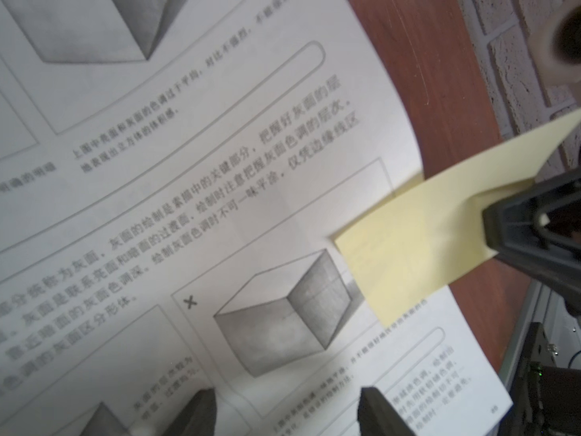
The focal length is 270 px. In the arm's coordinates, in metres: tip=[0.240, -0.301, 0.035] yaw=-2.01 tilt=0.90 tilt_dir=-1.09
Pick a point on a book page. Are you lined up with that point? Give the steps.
Book page: at (203, 207)
Spot straight below the gripper: (270, 383)
Error right in the image ~ -0.032 m
Error up in the image ~ 0.062 m
Image right, in the arm's axes = (cos(yaw), sin(yaw)) = (cos(-2.01), sin(-2.01)) = (-0.425, -0.905)
Image up, in the arm's axes = (-sin(yaw), cos(yaw)) = (0.905, -0.425)
Move = error right * image right + error up * image up = -0.032 * (-0.425, -0.905) + 0.062 * (0.905, -0.425) = (0.070, 0.003) m
New position = tip + move = (0.240, -0.301) + (0.070, 0.003) = (0.310, -0.298) m
Length of the move = sqrt(0.070**2 + 0.003**2) = 0.070 m
Lined up (within 0.02 m)? 0.070 >= 0.02, so no
